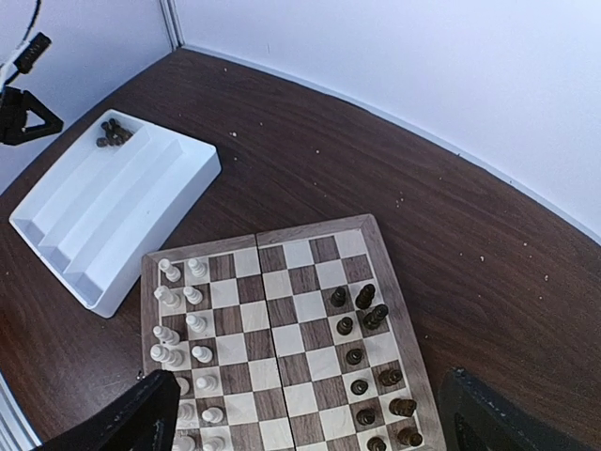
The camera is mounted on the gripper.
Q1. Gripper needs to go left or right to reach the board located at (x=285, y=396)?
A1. left

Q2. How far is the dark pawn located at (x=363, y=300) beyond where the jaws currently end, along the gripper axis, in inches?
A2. 7.4 in

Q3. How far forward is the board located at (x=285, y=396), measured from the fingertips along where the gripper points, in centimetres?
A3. 12.2 cm

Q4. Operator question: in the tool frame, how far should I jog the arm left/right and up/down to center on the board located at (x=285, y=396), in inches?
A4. 0.8 in left / 6.9 in down

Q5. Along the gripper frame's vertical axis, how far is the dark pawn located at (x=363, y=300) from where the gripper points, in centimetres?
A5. 10.5 cm down

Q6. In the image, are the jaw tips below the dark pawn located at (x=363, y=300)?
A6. yes

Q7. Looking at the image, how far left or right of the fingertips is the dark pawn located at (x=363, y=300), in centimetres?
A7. 5.6 cm right

